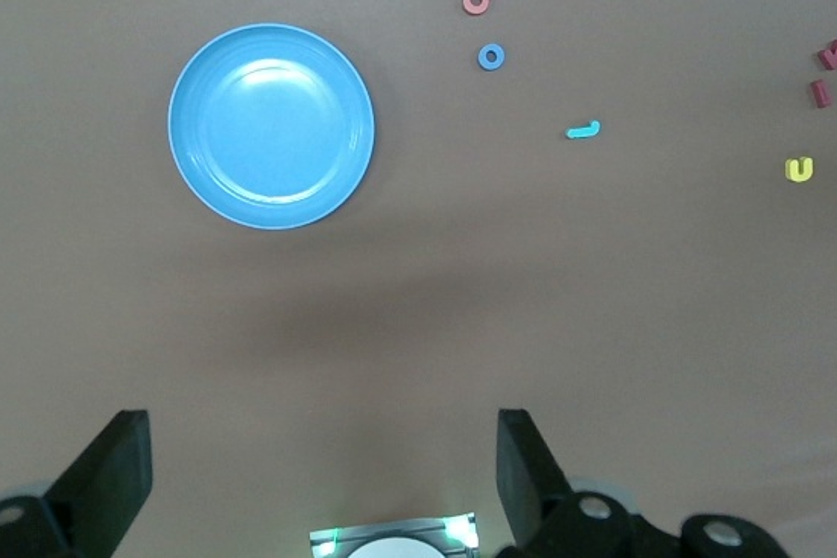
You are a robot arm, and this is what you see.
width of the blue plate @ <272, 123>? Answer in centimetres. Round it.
about 20 centimetres
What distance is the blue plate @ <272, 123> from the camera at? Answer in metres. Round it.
about 0.58 metres
